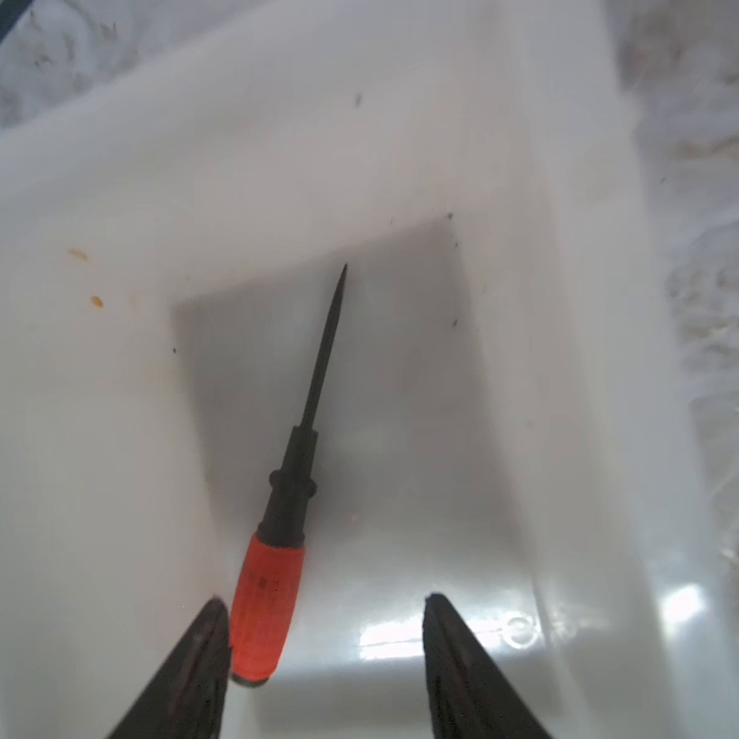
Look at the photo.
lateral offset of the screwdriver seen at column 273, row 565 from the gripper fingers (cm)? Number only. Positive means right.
-1.5
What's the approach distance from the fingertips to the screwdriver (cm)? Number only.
2.7
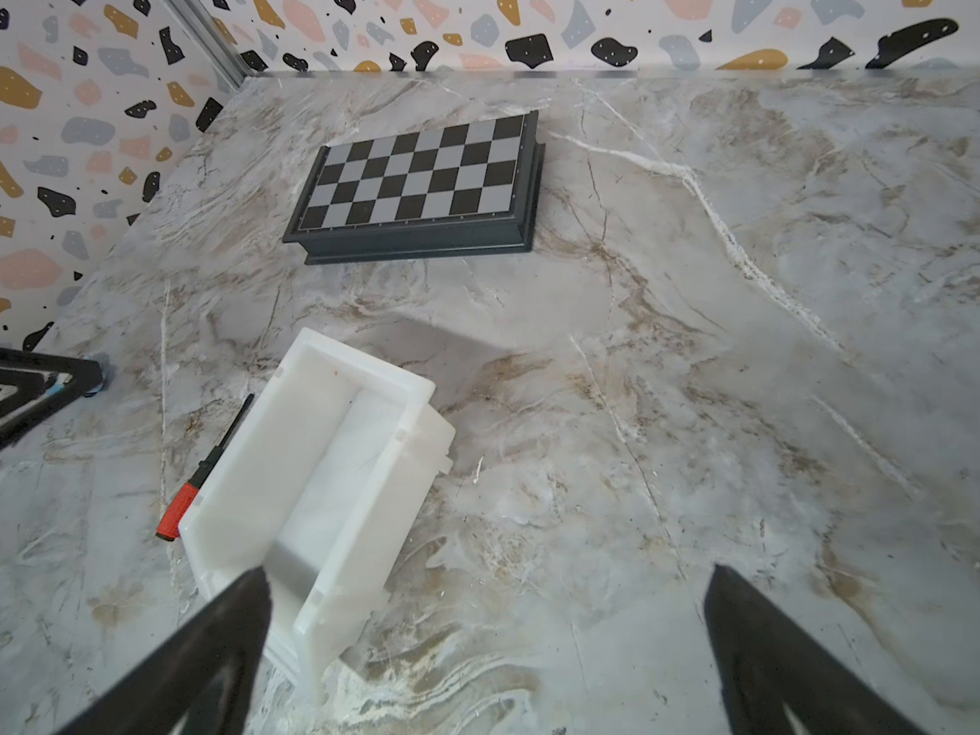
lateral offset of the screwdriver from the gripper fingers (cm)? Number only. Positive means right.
-25.8
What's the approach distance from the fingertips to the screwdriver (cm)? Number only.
19.6
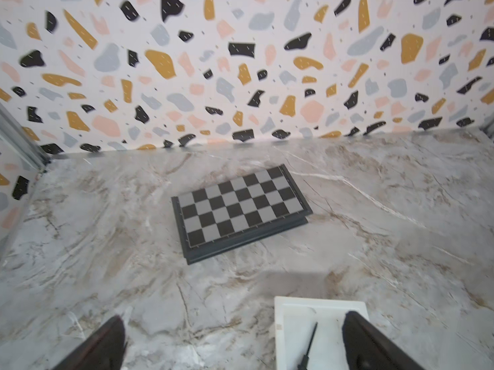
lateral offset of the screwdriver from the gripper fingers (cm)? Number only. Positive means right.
9.9
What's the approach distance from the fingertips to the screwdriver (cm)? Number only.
11.8
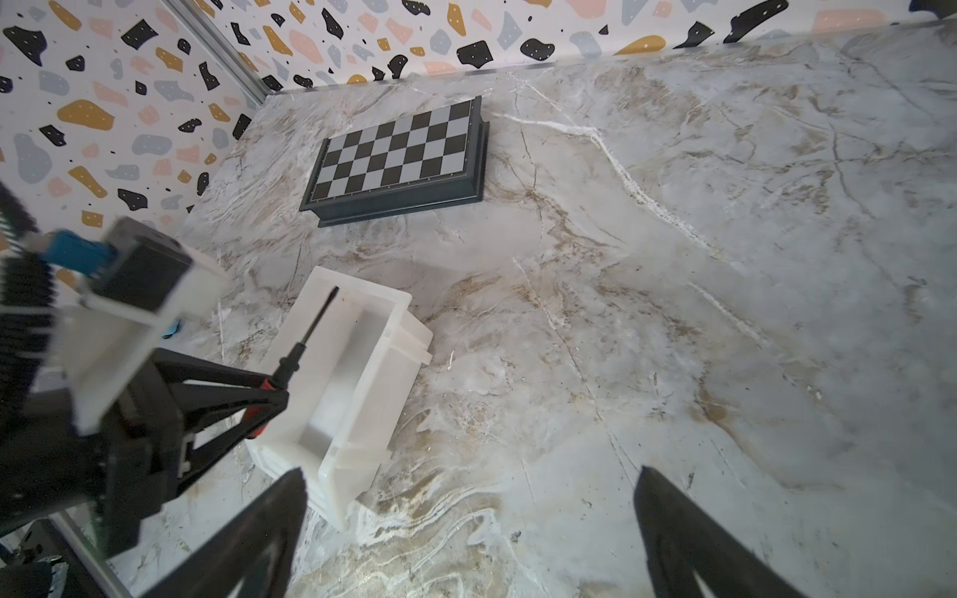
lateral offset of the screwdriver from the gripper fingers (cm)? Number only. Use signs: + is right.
-14.2
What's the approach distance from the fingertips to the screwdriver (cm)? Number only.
13.6
